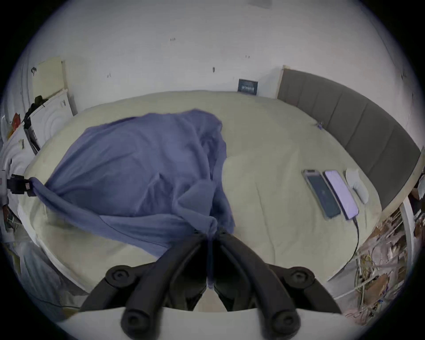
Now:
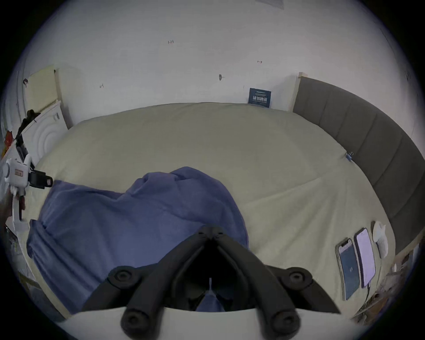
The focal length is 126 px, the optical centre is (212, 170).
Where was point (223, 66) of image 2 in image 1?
[216, 60]
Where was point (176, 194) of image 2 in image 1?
[182, 126]
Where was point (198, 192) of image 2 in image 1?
[195, 125]
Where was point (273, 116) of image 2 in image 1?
[256, 99]
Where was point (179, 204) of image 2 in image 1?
[183, 129]
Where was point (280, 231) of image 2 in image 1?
[249, 150]
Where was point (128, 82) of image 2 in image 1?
[134, 72]
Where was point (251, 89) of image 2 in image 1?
[240, 79]
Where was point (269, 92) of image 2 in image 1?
[256, 82]
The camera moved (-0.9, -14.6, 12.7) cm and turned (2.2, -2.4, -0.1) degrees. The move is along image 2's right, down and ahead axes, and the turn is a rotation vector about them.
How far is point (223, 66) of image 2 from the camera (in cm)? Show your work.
Same point in image 1: (216, 60)
Lens distortion: too large to triangulate
Depth: about 65.3 cm
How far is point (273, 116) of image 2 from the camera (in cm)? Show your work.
Same point in image 1: (256, 99)
Lens distortion: too large to triangulate
Depth: about 60.3 cm
